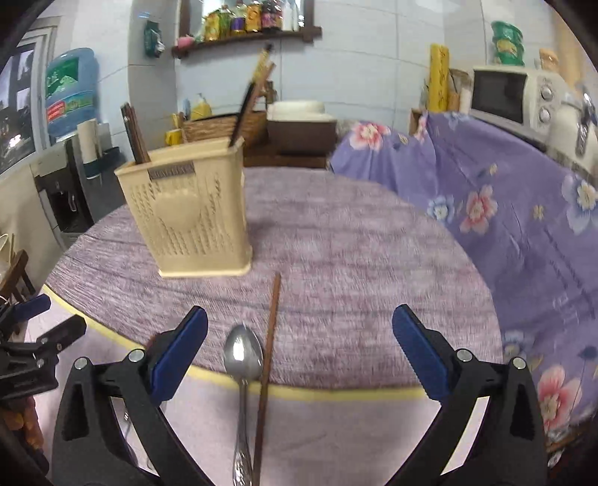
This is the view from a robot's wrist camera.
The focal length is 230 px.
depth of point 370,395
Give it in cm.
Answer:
Somewhere near 15.6 centimeters.
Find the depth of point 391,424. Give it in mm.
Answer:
Its depth is about 131 millimeters.
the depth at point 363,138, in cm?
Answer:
Point 363,138 sits about 69.2 centimeters away.
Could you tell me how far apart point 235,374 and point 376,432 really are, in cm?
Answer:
Straight line: 13.1 centimeters.
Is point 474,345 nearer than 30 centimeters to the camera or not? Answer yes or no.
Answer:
yes
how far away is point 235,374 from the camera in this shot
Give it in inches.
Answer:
Roughly 6.8 inches from the viewpoint.
